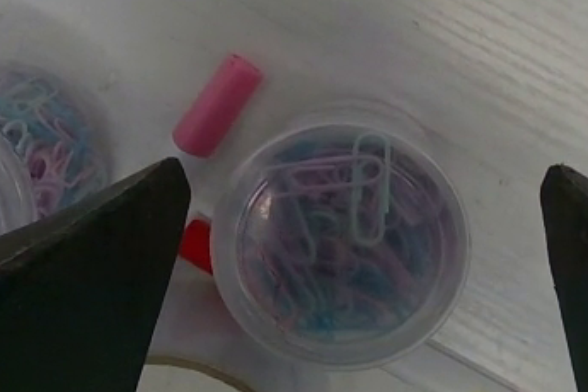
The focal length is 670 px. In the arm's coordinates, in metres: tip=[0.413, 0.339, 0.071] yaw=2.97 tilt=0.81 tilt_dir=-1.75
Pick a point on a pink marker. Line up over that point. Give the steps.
Pink marker: at (222, 101)
Going straight down, the gripper lands at: (362, 180)
Gap right in the picture ≈ -0.043 m
Gap up in the picture ≈ 0.015 m
Picture right, in the arm's axes = (cos(yaw), sin(yaw)) = (cos(2.97), sin(2.97)) = (-0.985, 0.171)
Picture up, in the arm's axes = (-sin(yaw), cos(yaw)) = (-0.171, -0.985)
Move = gap right * picture right + gap up * picture up = -0.043 * (-0.985, 0.171) + 0.015 * (-0.171, -0.985) = (0.040, -0.022) m
New position = tip + move = (0.413, 0.339) + (0.040, -0.022) = (0.453, 0.317) m
Distance to move = sqrt(0.040^2 + (-0.022)^2) = 0.046 m
Already lined up (within 0.02 m)? 0.046 >= 0.02, so no
